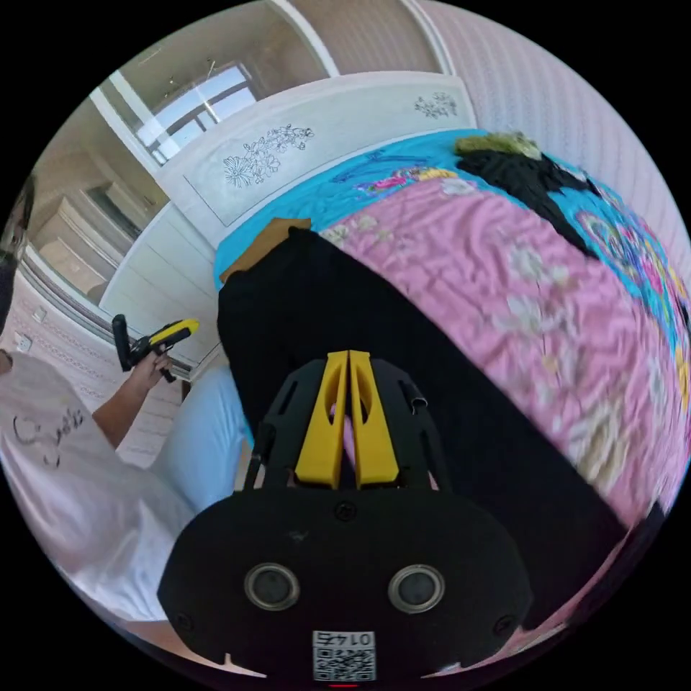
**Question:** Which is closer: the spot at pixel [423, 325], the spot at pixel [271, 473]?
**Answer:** the spot at pixel [271, 473]

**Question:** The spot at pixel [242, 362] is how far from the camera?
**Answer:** 0.343 m

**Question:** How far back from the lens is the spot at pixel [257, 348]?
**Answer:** 0.343 m

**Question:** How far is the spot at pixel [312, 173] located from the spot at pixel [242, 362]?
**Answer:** 1.009 m

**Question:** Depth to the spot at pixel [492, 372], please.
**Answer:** 0.217 m

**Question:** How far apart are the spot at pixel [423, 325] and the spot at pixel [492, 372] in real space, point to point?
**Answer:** 0.117 m

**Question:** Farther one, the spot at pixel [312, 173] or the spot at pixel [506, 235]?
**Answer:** the spot at pixel [312, 173]

